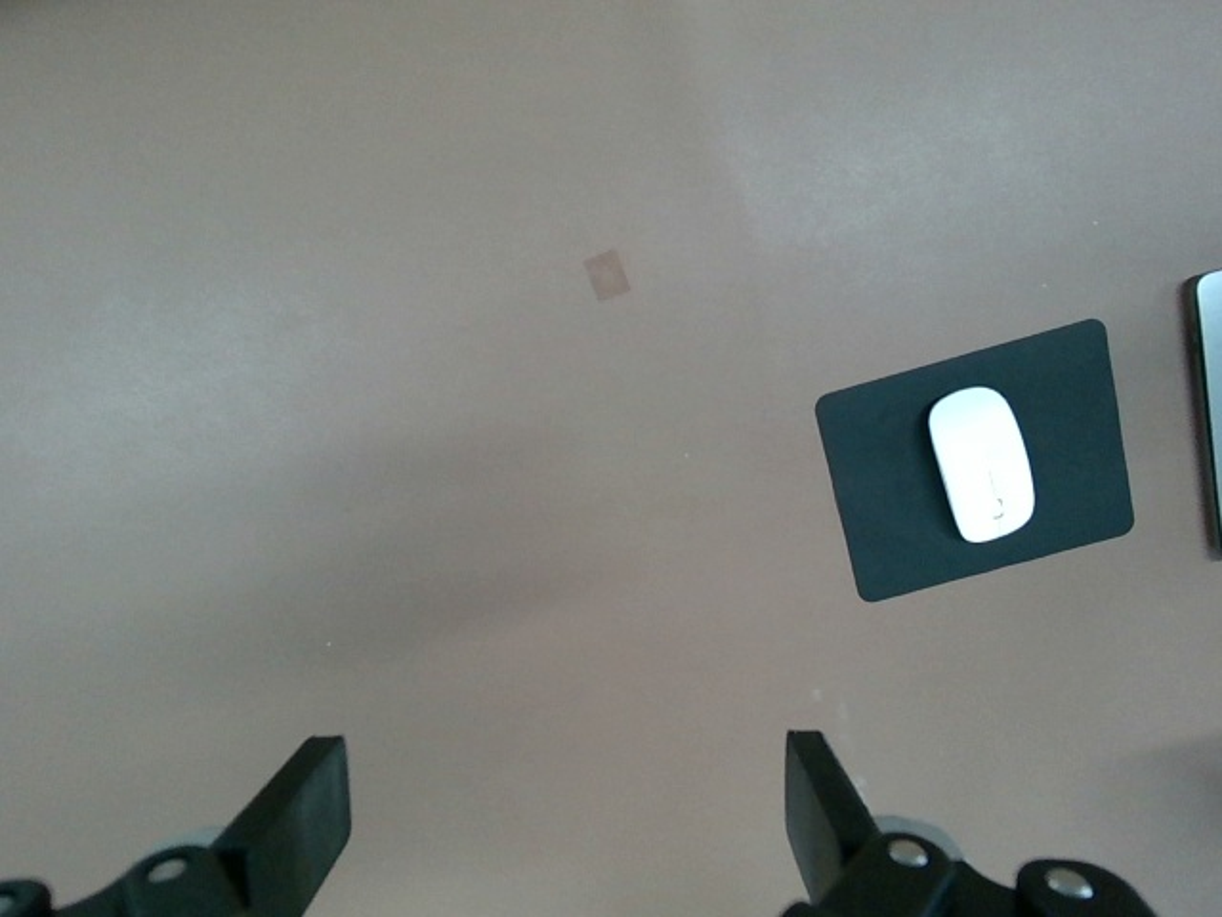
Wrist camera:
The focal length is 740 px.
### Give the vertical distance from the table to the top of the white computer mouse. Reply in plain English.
It reaches 0.6 in.

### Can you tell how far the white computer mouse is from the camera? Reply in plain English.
20.2 in, roughly.

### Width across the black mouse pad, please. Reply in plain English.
I'd say 8.1 in.

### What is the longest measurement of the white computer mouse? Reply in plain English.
It comes to about 4.3 in.

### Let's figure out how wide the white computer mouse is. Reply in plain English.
Best guess: 2.4 in.

